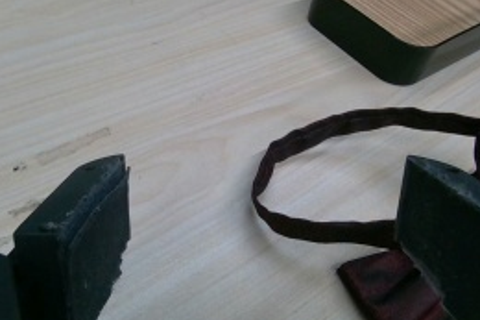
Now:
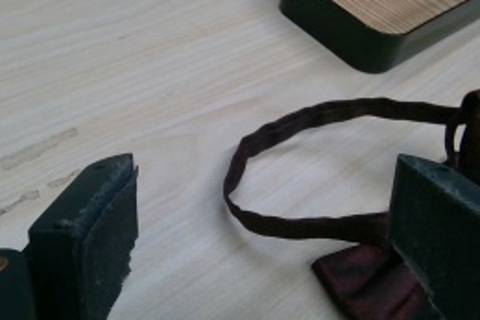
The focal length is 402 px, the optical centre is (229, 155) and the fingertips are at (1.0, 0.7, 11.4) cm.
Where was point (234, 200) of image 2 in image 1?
[262, 202]
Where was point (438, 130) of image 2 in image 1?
[467, 141]
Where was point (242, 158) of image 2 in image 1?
[270, 162]
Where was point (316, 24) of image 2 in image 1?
[345, 36]
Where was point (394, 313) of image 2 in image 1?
out of view
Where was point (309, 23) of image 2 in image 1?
[337, 34]
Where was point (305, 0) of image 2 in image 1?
[334, 12]
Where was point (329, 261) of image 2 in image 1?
[355, 266]
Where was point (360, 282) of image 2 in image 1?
[386, 287]
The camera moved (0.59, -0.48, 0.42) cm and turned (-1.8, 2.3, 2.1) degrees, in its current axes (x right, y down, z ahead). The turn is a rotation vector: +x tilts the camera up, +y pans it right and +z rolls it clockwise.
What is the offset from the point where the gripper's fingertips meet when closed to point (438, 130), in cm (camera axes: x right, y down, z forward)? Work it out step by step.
Same point in image 1: (467, 141)
Lens distortion: small
With the camera's turn undone = (467, 141) rotated by (1.8, -2.3, -2.1) degrees = (445, 121)
Shift in y = 121 − 130 = -9 px, too small to triangulate
Depth ≈ 23.0 cm
Right of the camera = (x − centre x) × depth / focal length = (438 − 229) × 23.0 / 402 = 12.0 cm
Down from the camera = (y − centre y) × depth / focal length = (130 − 155) × 23.0 / 402 = -1.4 cm
From the fingertips = (right, down, depth) − fingertips = (12.0, -1.4, 23.0) − (1.0, 0.7, 11.4) = (11.0, -2.1, 11.6) cm
Is that point where the fingertips would close? no
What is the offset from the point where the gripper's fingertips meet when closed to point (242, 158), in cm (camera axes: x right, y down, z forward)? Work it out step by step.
Same point in image 1: (270, 162)
Lens distortion: small
With the camera's turn undone = (270, 162) rotated by (1.8, -2.3, -2.1) degrees = (254, 148)
Shift in x = 254 − 242 = 12 px
Pixels from centre = 254 − 229 = 25 px
Depth = (focal length × move right − pixels from centre × move ahead) / shift = (402 × 0.59 − 25 × 0.42) / 12 = (237.18 − 10.5) / 12 = 226.68 / 12 = 18.9 cm
Right of the camera = (x − centre x) × depth / focal length = (242 − 229) × 18.9 / 402 = 0.6 cm
Down from the camera = (y − centre y) × depth / focal length = (158 − 155) × 18.9 / 402 = 0.1 cm
From the fingertips = (right, down, depth) − fingertips = (0.6, 0.1, 18.9) − (1.0, 0.7, 11.4) = (-0.4, -0.6, 7.5) cm
Is that point where the fingertips would close? no
